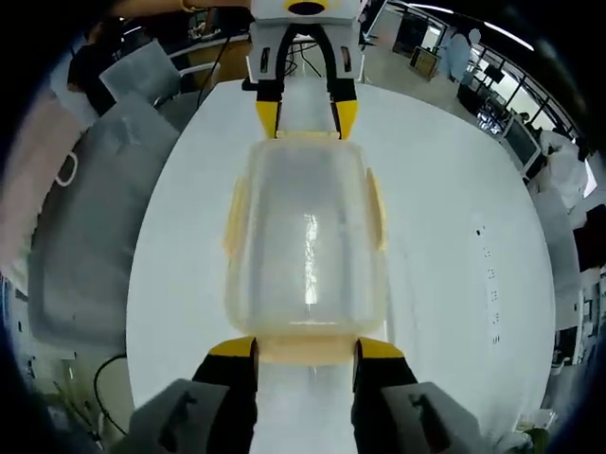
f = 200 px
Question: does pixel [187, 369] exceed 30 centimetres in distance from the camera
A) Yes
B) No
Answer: B) No

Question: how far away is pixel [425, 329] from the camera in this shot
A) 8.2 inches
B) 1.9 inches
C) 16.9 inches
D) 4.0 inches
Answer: A) 8.2 inches

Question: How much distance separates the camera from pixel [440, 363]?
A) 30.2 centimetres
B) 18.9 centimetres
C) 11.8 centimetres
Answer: B) 18.9 centimetres

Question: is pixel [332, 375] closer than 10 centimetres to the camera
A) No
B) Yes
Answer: A) No

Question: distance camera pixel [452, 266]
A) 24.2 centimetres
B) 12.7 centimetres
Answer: A) 24.2 centimetres

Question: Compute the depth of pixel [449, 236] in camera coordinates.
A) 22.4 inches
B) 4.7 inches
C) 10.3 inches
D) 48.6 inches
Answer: C) 10.3 inches

